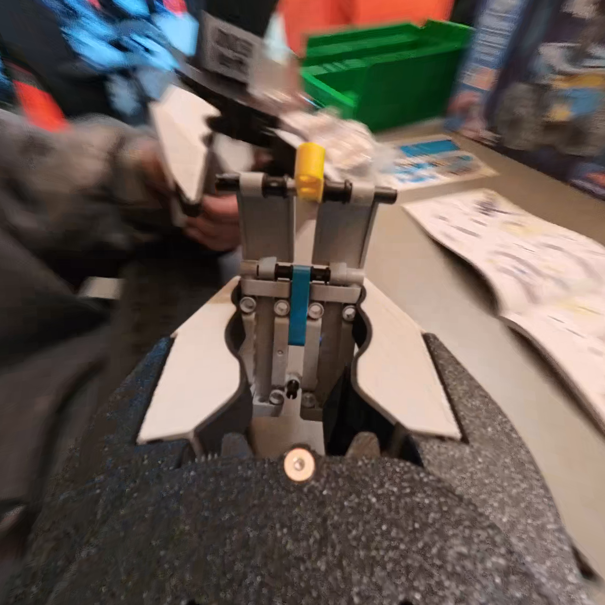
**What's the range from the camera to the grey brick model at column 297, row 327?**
10.7 cm.

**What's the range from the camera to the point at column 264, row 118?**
17.3 cm.

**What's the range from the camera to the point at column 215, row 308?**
10.4 cm.

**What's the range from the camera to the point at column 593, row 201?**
32.4 cm.

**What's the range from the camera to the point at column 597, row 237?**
28.7 cm.

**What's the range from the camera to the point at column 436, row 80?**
42.1 cm.

